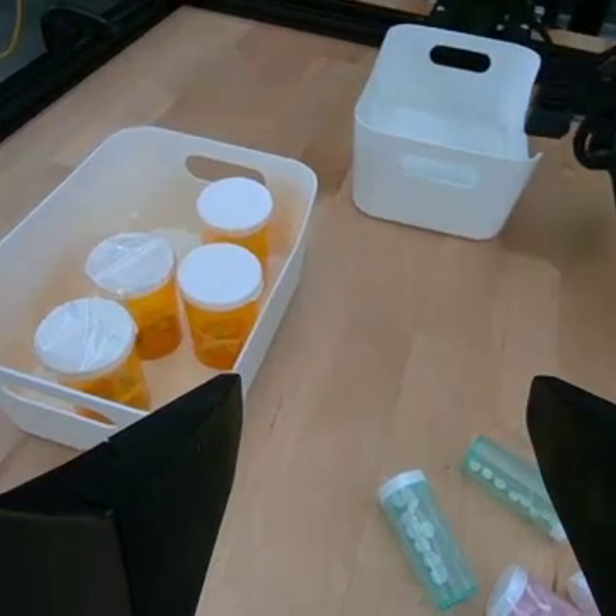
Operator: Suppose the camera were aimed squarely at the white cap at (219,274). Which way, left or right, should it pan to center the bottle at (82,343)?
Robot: left
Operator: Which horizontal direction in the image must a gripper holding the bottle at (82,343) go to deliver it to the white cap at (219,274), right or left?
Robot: right
